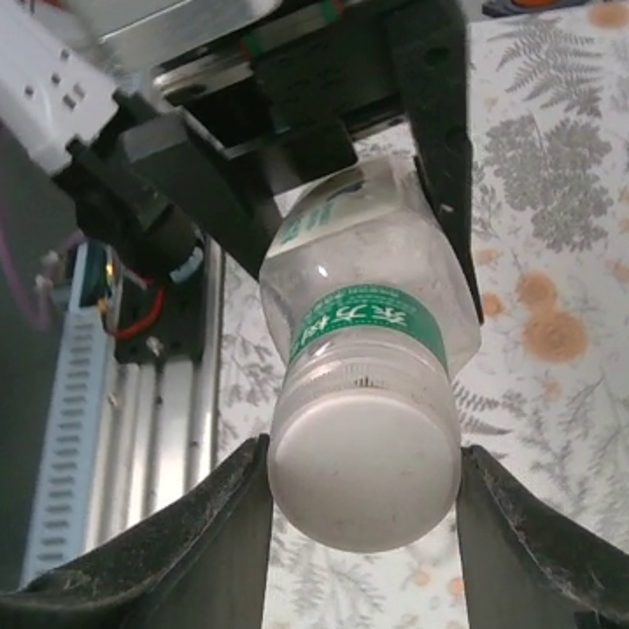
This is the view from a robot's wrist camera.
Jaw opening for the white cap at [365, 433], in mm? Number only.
37
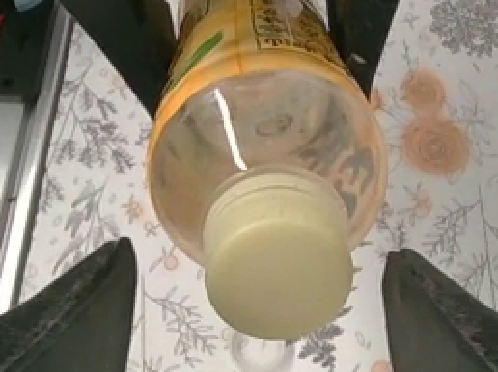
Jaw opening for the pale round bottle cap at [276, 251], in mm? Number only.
28
